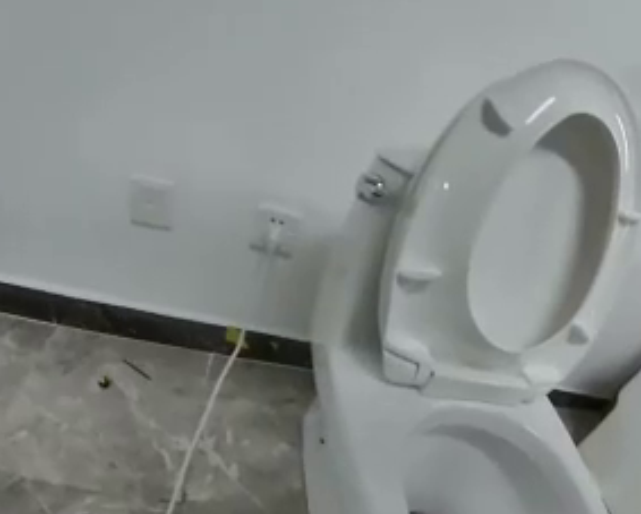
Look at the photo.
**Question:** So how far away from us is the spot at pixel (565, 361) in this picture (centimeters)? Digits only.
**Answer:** 41.1

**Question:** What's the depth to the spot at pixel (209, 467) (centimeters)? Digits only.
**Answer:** 59.7

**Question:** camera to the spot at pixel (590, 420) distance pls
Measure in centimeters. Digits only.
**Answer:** 99.7

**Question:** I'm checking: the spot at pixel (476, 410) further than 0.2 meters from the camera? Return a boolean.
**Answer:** True

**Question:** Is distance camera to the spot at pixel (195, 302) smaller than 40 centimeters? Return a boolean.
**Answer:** False

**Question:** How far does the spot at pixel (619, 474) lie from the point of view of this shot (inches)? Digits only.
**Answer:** 24.8

